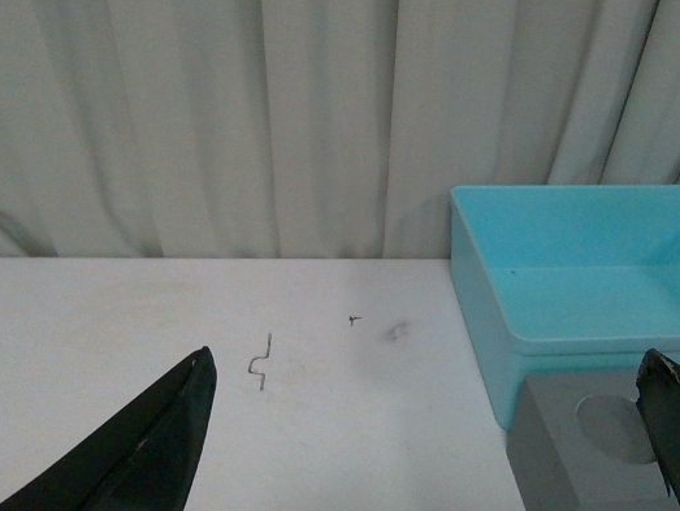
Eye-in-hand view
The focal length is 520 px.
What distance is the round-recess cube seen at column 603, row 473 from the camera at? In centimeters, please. Maybe 27.3 centimeters.
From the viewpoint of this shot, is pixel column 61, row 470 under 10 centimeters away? Yes.
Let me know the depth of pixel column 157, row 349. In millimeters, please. 486 millimeters, roughly.
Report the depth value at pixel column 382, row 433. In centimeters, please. It's about 40.0 centimeters away.
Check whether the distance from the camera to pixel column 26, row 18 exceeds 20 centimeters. Yes.
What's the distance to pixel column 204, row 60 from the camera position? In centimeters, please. I'd estimate 46.6 centimeters.
